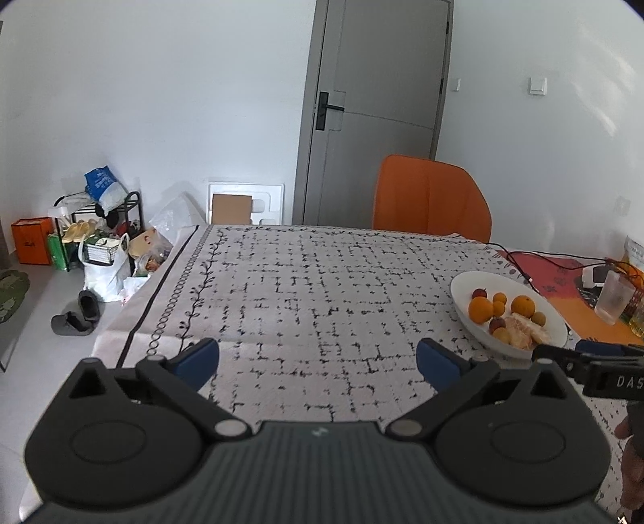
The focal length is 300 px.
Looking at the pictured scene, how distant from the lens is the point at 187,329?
317 millimetres

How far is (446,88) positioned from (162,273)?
1.95 metres

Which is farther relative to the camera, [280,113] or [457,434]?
[280,113]

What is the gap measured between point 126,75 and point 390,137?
1.72m

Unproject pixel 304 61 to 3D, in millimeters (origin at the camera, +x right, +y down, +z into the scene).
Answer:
(-84, -1189, 1421)

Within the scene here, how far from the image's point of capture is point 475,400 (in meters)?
0.07

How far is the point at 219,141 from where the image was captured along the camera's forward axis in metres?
1.58

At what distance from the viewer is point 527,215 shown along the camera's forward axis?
40.52 inches

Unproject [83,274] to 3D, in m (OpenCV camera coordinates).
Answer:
(-1.594, 0.037, 1.564)

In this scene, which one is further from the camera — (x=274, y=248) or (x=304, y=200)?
(x=304, y=200)

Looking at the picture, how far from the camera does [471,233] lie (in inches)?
36.80

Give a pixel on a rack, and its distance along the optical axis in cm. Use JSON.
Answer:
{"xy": [140, 209], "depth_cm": 167.5}

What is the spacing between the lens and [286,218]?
1870 millimetres

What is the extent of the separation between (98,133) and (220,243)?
1.72 m

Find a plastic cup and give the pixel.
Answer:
[614, 296]

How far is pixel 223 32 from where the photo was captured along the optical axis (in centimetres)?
125.2

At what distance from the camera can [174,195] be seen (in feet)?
5.55

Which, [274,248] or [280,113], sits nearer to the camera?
[274,248]

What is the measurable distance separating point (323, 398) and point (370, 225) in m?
1.78
